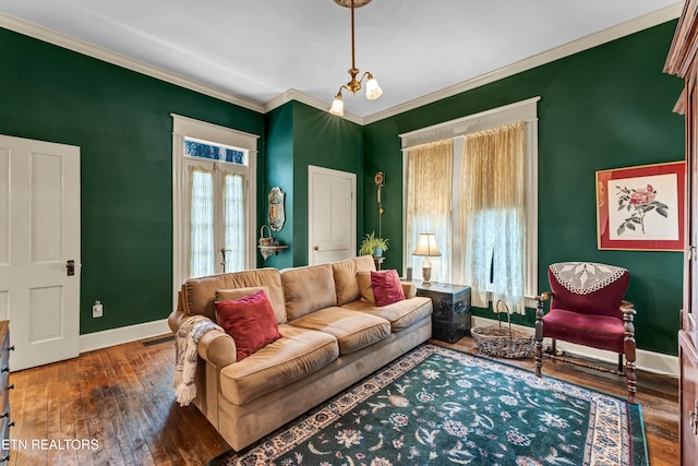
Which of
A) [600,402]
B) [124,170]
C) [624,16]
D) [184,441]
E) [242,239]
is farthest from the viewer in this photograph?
[242,239]

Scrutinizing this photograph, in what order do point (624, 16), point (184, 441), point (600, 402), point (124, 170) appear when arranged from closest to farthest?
point (184, 441) < point (600, 402) < point (624, 16) < point (124, 170)

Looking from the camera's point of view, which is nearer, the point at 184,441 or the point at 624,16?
the point at 184,441

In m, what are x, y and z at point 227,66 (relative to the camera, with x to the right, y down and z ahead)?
(-1.45, -1.99, 3.67)

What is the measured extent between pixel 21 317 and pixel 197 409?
2.09 m

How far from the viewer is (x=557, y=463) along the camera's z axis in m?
1.72

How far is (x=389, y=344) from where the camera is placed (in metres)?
2.90

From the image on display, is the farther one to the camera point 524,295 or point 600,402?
point 524,295

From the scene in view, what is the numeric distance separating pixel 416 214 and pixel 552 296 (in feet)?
6.67

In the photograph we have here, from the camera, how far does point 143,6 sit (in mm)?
2682

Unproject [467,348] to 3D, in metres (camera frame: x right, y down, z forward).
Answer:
(1.29, 1.26, 3.36)

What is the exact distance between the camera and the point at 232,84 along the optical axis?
4.12 metres

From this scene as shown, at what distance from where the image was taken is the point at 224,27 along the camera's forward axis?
2.97 m

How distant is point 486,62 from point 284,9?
2.35 m

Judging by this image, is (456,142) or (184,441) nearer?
(184,441)

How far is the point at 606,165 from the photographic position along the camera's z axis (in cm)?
304

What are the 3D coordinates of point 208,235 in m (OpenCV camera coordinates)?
(-1.92, 0.03, 4.24)

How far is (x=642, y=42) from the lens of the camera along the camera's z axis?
9.35 feet

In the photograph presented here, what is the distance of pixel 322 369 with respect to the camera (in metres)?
2.24

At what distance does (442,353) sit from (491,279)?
3.85ft

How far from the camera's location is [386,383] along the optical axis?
8.49 feet

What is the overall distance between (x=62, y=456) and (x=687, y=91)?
372 cm

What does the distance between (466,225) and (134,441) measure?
379 centimetres
